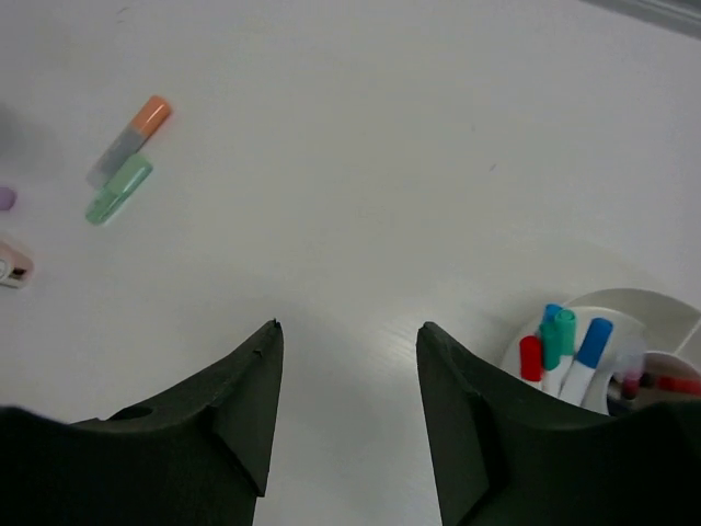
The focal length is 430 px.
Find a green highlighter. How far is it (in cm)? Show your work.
Pixel: (135, 170)
Endpoints: (89, 221), (145, 159)
Span in pixels = √((145 − 89)² + (221 − 159)²) = 84 px
Real span ≈ 8.7 cm
Depth = focal length × real span ÷ span in pixels = 430 × 8.7 ÷ 84 = 44.5 cm
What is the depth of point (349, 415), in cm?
37.3
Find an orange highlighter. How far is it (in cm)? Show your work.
Pixel: (157, 110)
Endpoints: (91, 185), (165, 99)
Span in pixels = √((165 − 91)² + (185 − 99)²) = 113 px
Real span ≈ 12.0 cm
Depth = focal length × real span ÷ span in pixels = 430 × 12.0 ÷ 113 = 45.7 cm
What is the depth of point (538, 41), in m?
0.440
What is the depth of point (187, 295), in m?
0.415
